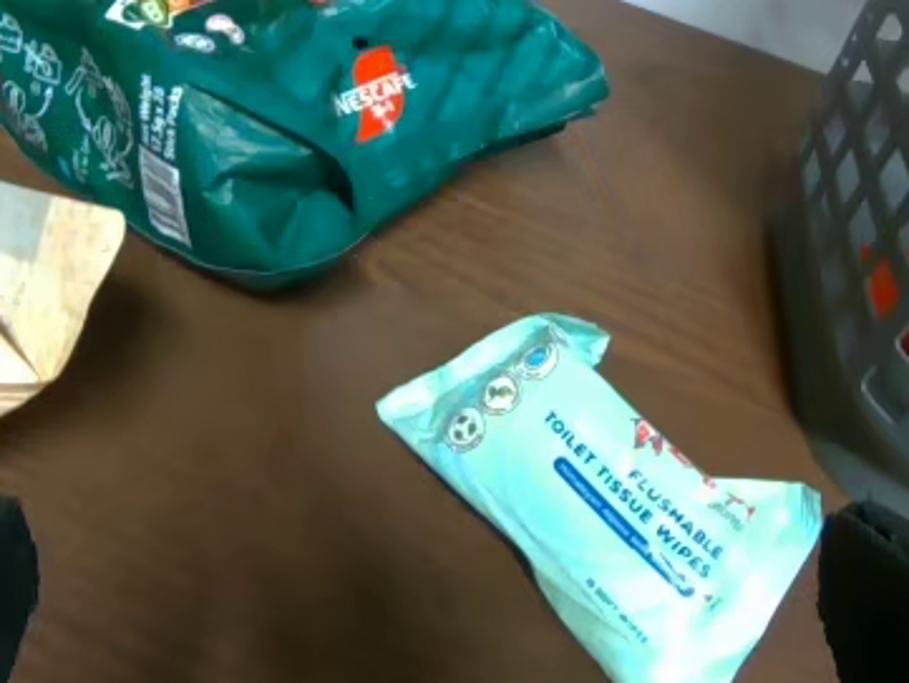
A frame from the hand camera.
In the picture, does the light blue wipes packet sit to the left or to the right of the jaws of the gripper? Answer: Right
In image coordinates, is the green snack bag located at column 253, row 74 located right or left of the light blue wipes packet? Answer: Left
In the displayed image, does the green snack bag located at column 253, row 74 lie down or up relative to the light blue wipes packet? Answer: Up
